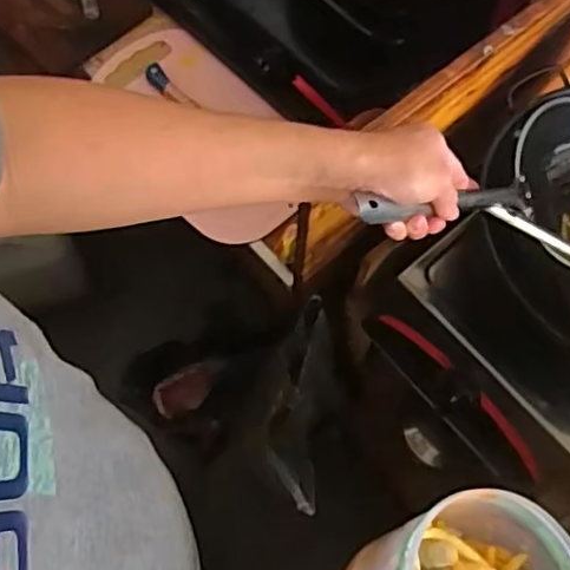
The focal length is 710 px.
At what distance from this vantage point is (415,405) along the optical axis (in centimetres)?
139.7

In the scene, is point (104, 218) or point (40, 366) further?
point (104, 218)

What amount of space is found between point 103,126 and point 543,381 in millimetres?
535

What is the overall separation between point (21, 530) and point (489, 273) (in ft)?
1.918

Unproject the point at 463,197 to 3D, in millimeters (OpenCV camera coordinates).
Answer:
(157, -77, 615)

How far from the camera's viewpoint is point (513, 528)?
0.527 m

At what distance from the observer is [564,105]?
2.473 ft

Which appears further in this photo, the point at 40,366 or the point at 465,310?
the point at 465,310

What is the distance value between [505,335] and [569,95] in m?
0.270

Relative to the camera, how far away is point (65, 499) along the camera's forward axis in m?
0.342

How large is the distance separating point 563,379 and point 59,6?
0.844 meters

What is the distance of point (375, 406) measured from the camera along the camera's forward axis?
141.7cm

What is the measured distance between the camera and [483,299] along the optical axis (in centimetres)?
77.7

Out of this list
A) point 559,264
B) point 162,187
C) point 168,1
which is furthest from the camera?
point 168,1

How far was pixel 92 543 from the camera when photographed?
358mm

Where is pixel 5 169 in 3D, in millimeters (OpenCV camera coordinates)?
(-169, -71, 432)

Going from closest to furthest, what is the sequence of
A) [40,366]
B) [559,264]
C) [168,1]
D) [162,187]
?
[40,366] → [162,187] → [559,264] → [168,1]

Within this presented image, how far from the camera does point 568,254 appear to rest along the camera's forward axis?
28.04 inches

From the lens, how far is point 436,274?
794 mm

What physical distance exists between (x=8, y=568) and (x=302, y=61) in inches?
28.63

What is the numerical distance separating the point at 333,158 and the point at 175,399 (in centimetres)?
76.2

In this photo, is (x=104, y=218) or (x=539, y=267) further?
(x=539, y=267)

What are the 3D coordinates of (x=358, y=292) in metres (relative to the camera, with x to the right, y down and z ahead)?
(0.090, 0.008, 0.858)
